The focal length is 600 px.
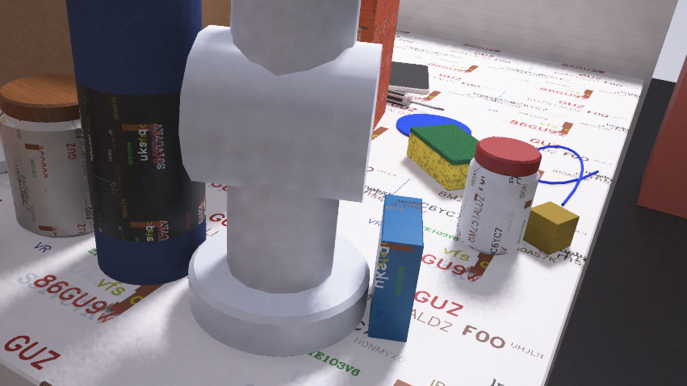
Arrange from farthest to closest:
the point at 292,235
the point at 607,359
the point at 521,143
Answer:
the point at 607,359
the point at 521,143
the point at 292,235

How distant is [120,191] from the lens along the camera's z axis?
0.426 metres

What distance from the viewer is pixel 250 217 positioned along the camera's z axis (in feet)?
1.284

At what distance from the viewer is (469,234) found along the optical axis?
54.7cm

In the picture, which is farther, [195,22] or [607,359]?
[607,359]

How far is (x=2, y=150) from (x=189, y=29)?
1.174ft

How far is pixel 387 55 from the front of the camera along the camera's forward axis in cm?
78.9

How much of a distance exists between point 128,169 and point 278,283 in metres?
0.132

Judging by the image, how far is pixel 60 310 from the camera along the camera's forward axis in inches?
16.93

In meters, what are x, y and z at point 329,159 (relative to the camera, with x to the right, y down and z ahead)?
(-0.008, -0.020, 0.351)

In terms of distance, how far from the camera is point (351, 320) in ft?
1.392

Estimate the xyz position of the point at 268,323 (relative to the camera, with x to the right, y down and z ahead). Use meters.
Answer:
(-0.049, 0.086, 0.391)

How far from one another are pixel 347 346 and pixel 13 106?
31.2 centimetres

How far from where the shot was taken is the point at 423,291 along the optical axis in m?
0.491

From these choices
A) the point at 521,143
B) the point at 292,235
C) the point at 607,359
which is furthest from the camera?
the point at 607,359

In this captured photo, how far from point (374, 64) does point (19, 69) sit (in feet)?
1.412

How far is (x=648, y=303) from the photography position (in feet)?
6.325

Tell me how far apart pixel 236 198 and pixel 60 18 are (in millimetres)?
312

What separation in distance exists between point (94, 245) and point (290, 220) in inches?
8.43

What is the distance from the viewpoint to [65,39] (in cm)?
57.6

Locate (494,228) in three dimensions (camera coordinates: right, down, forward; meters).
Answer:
(0.134, 0.031, 0.531)

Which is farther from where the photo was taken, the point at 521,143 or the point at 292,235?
the point at 521,143
